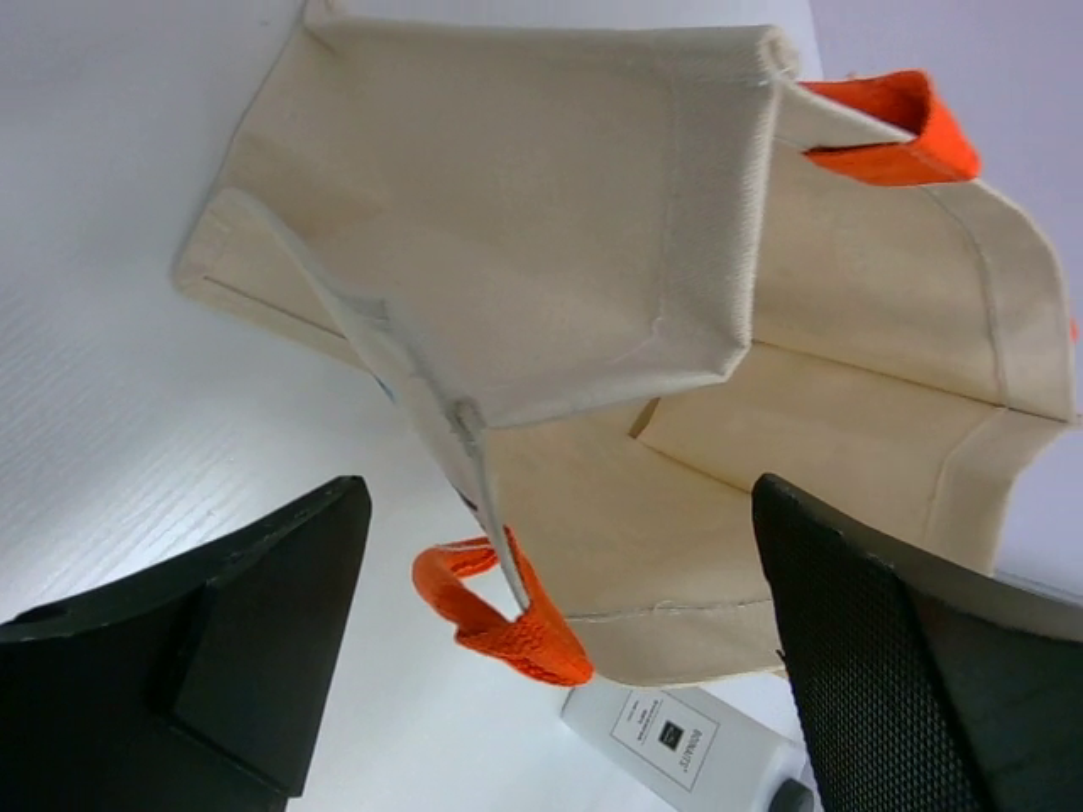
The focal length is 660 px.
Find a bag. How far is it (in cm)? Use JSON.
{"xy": [645, 271], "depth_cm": 15.8}
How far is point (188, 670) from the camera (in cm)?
8.0
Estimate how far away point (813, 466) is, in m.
0.368
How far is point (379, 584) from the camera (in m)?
0.374
